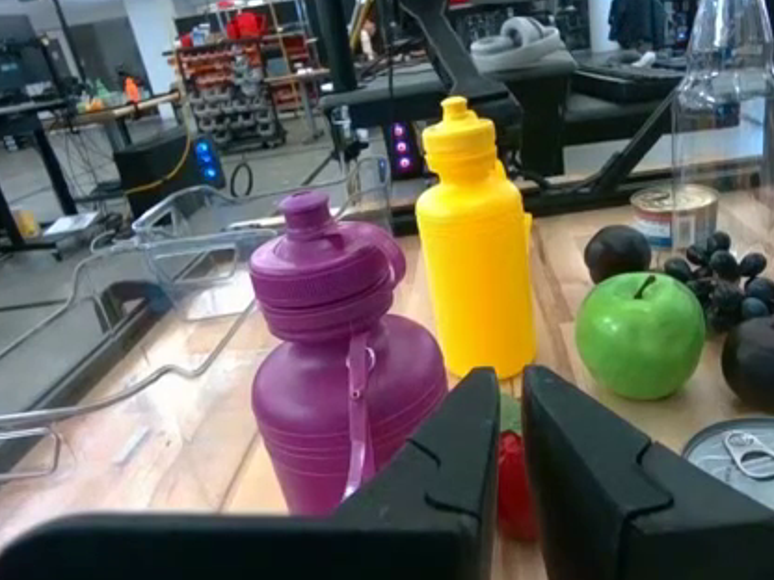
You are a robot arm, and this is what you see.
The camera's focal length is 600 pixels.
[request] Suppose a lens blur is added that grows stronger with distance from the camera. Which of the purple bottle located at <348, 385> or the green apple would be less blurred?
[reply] The purple bottle
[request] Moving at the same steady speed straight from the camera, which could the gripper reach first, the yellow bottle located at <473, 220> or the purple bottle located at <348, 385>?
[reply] The purple bottle
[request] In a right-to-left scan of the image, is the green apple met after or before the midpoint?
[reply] Before
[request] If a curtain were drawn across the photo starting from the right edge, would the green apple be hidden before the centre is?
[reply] Yes
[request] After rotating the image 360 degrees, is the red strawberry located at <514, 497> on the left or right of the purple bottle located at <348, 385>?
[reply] Right
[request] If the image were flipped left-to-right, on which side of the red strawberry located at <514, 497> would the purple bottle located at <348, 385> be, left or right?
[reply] Right
